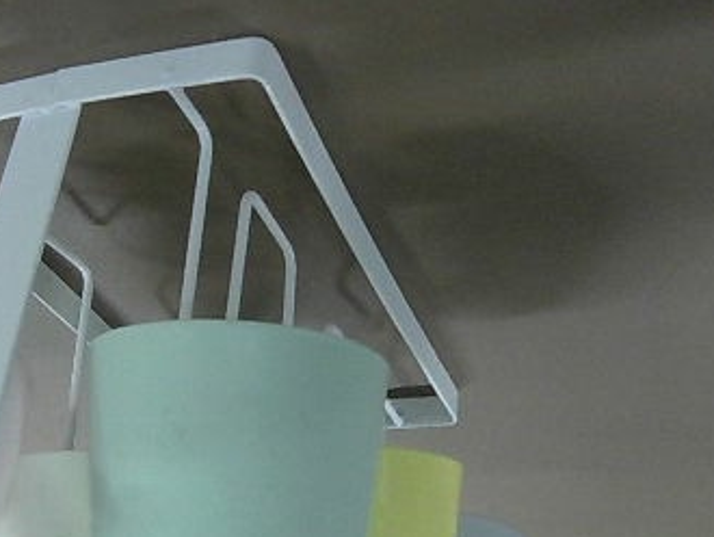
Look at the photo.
Operator: What's the depth of pixel 712,323 in this frame?
A: 26.6 cm
B: 38.1 cm
Robot: B: 38.1 cm
Operator: distance from camera to pixel 182,371?
A: 22.0 cm
B: 5.5 cm
C: 11.0 cm
Robot: A: 22.0 cm
Operator: From where this photo was taken, how far away is pixel 635,169?
A: 30.8 cm
B: 67.7 cm
Robot: A: 30.8 cm
Operator: What's the camera depth reading for pixel 574,405?
A: 44.7 cm
B: 91.7 cm
C: 188.1 cm
Robot: A: 44.7 cm
